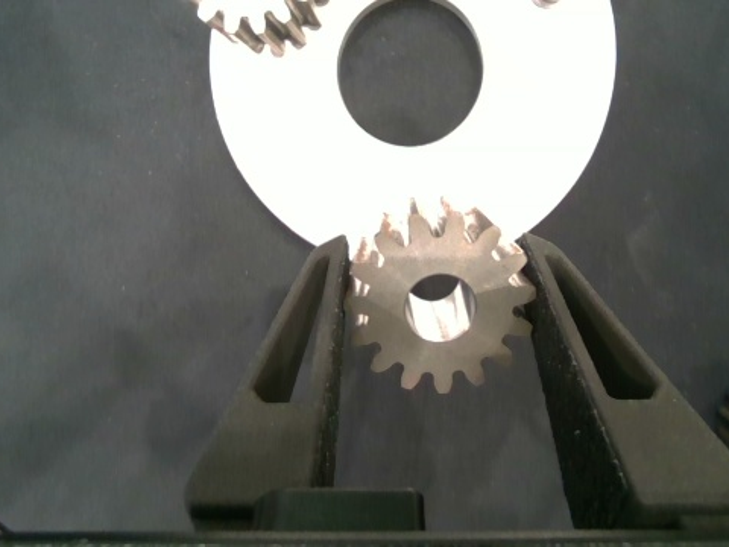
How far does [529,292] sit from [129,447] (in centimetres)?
18.8

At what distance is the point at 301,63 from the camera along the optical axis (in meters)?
0.168

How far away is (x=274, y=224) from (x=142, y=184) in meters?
0.052

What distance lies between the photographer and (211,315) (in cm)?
19.8

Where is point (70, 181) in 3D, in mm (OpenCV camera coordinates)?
(-111, -35, 191)

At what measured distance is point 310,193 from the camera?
17.7cm

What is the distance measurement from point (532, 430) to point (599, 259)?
0.244 ft

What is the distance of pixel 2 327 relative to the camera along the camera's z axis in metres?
0.206

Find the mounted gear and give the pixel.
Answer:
(251,18)

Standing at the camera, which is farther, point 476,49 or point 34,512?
point 34,512

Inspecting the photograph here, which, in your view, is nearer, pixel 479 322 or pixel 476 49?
pixel 479 322

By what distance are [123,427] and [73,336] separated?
1.71 inches

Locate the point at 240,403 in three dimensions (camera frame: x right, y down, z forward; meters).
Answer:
(-0.019, 0.020, 0.076)

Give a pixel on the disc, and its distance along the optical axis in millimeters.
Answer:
(274, 137), 174 millimeters

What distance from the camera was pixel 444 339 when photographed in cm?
10.7

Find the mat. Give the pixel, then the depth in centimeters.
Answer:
[61,274], 19.9 centimeters

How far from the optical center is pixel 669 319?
0.605 feet

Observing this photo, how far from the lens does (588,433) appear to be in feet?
0.249

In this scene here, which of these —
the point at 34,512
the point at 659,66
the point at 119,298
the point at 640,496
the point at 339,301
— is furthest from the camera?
the point at 34,512

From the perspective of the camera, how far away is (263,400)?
81 mm
